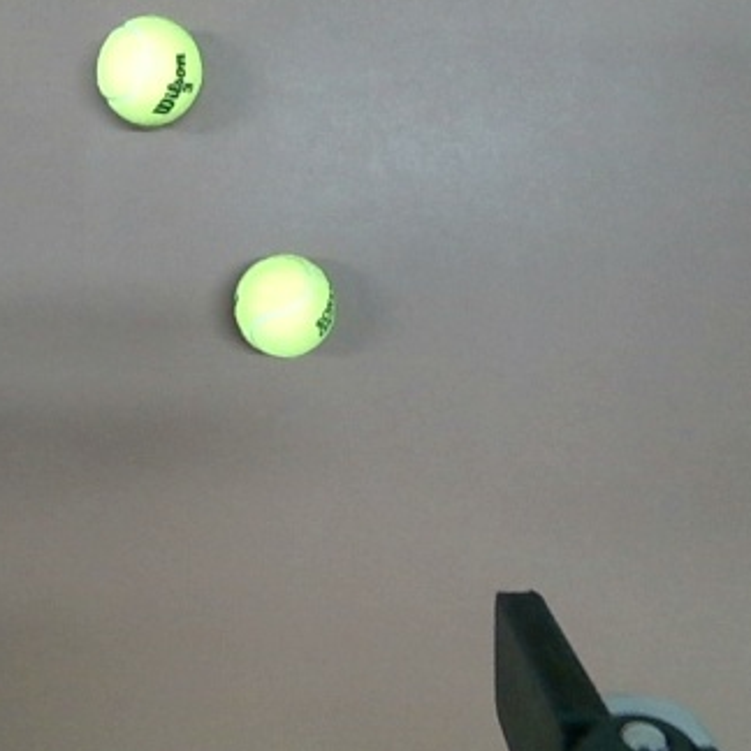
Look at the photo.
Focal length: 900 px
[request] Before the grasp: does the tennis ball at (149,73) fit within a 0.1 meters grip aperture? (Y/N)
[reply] Y.
